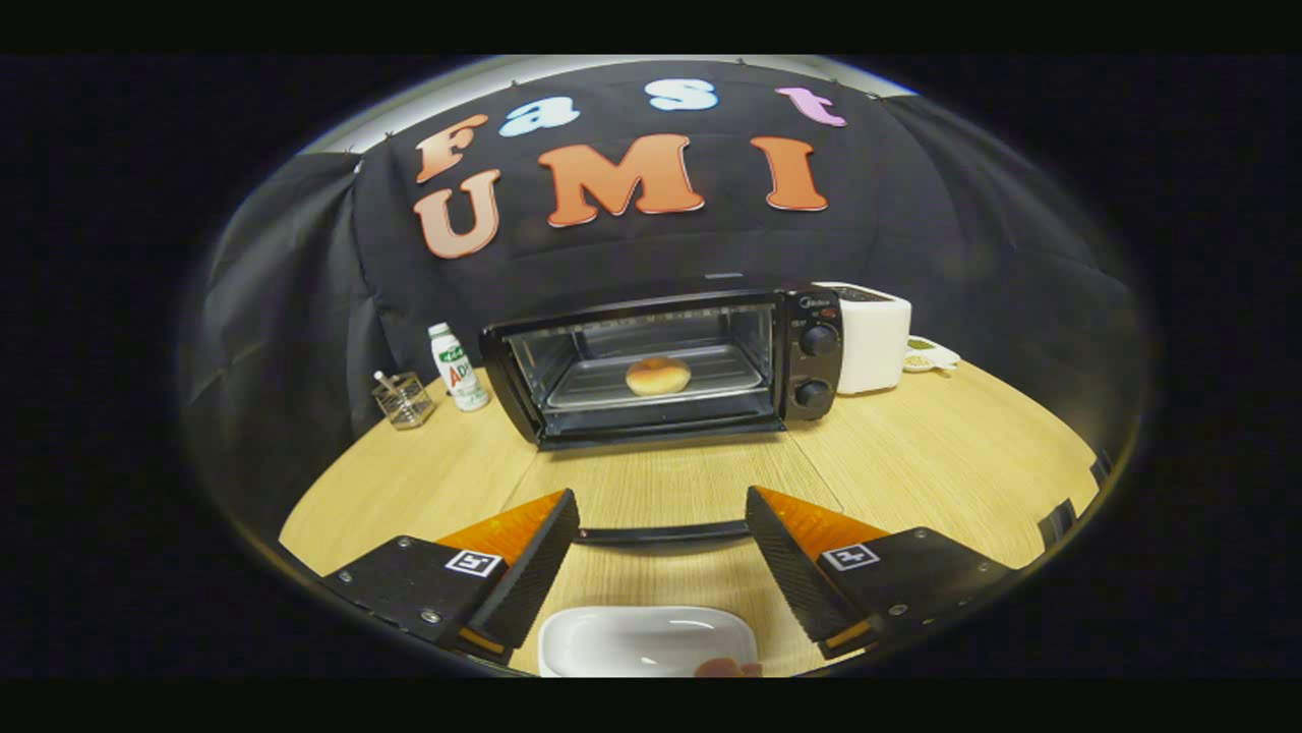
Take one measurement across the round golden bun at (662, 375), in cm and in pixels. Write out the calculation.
Physical size ~ 7.3 cm
Edges: (625, 379), (690, 373)
Size in the image = sqrt((690 - 625)**2 + (379 - 373)**2) = 65 px
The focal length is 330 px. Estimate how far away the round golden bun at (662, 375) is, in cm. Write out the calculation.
Distance from the camera = focal length * physical size / size in the image = 330 * 7.3 / 65 = 37.1 cm
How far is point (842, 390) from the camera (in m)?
0.410
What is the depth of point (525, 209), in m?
0.662
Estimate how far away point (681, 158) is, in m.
0.599
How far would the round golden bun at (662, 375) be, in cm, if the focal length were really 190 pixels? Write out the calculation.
Distance from the camera = focal length * physical size / size in the image = 190 * 7.3 / 65 = 21.3 cm
